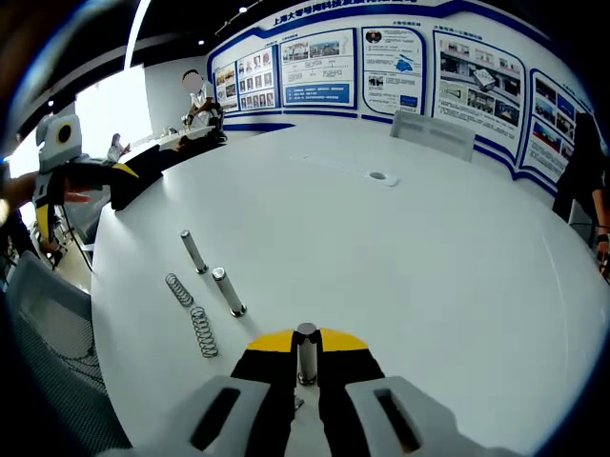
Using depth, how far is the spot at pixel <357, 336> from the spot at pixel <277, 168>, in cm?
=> 42.0
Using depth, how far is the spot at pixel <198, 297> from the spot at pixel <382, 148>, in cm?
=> 71.0
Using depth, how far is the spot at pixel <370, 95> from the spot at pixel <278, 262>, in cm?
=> 221.8
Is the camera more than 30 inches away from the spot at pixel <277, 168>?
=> No.
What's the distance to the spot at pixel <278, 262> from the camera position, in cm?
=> 23.2
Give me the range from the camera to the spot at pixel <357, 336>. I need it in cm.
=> 15.7
